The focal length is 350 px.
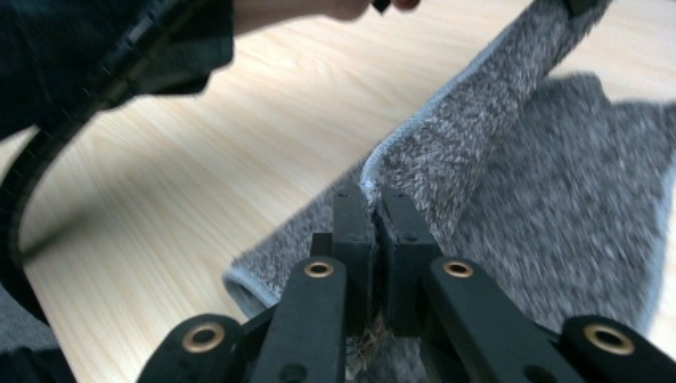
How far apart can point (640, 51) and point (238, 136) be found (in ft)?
1.158

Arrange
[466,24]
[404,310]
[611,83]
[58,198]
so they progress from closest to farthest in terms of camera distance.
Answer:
1. [404,310]
2. [58,198]
3. [611,83]
4. [466,24]

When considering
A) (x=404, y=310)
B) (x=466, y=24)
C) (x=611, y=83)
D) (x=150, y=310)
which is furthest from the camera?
(x=466, y=24)

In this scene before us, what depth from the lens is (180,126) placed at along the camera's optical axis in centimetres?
26.4

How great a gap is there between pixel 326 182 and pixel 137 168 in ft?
0.425

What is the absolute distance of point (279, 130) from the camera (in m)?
0.254

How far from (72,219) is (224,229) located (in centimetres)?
9.5

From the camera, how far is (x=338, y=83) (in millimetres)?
293

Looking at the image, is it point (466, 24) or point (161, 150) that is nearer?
point (161, 150)

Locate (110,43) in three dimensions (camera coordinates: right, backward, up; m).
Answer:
(-0.096, -0.145, 0.062)

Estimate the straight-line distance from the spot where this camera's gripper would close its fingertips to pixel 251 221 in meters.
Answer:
0.103

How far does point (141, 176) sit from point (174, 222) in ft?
0.177

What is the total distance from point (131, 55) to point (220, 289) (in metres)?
0.112

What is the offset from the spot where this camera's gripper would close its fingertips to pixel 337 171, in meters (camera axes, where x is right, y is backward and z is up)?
(-0.009, -0.108, 0.019)

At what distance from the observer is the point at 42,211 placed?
211 mm

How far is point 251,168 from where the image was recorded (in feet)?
0.744

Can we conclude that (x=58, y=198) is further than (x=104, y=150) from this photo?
No

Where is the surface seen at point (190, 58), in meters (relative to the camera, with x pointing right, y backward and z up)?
(-0.068, -0.159, 0.061)

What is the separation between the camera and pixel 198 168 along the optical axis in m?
0.230

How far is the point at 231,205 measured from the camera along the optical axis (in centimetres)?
20.6

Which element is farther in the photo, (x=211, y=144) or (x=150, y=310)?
(x=211, y=144)

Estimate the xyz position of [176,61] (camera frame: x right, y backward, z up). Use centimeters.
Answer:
(-7.3, -15.7, 5.9)

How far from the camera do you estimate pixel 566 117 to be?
226 mm

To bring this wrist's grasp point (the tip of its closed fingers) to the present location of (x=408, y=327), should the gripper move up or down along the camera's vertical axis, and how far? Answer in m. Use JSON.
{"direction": "down", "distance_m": 0.025}

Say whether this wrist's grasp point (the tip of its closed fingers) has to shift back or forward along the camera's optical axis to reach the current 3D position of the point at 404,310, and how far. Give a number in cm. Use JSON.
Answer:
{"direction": "back", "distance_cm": 3.2}

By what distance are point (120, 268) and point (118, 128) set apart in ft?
0.447

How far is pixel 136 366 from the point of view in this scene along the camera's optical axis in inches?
5.74
